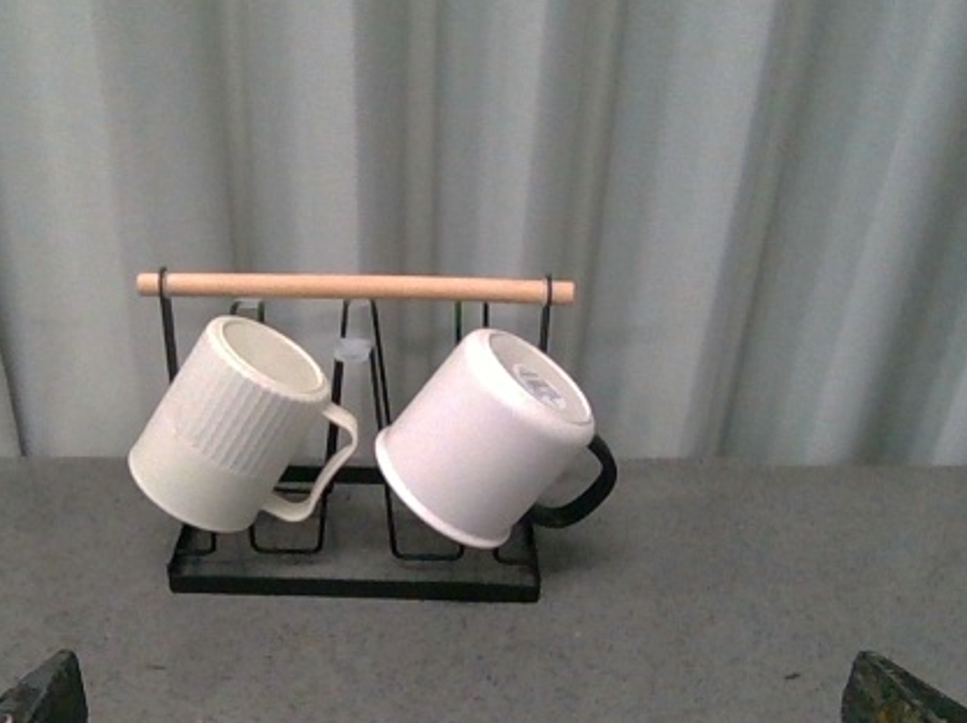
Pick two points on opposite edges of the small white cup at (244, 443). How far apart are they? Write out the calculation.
Actual span ~ 11.5 cm
Edges: (193, 524), (304, 350)
Span in pixels = sqrt((304 - 193)**2 + (524 - 350)**2) = 206 px
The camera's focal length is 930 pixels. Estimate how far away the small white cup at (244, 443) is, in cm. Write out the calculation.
Depth = focal length * actual span / span in pixels = 930 * 11.5 / 206 = 51.9 cm
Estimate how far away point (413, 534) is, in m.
0.61
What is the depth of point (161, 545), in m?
0.61
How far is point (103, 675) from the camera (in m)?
0.50
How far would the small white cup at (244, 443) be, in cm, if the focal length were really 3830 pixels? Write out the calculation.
Depth = focal length * actual span / span in pixels = 3830 * 11.5 / 206 = 213.8 cm
